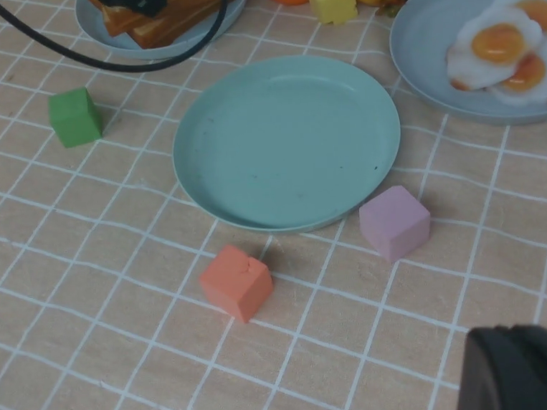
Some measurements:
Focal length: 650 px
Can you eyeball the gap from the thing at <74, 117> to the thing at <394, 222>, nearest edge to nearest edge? 25.9 cm.
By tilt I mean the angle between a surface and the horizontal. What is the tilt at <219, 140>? 1°.
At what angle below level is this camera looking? 53°.
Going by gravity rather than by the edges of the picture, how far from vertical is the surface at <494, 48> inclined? 69°.
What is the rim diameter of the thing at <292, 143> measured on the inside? 16.8 cm.
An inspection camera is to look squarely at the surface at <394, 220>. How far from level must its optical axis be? 88°.
